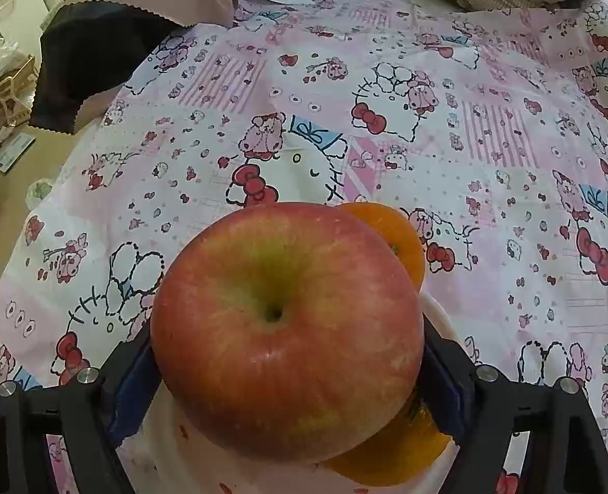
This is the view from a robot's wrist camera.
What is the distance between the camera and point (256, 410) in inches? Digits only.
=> 2.6
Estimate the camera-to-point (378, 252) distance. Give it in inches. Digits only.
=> 3.4
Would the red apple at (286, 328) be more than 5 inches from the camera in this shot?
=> no
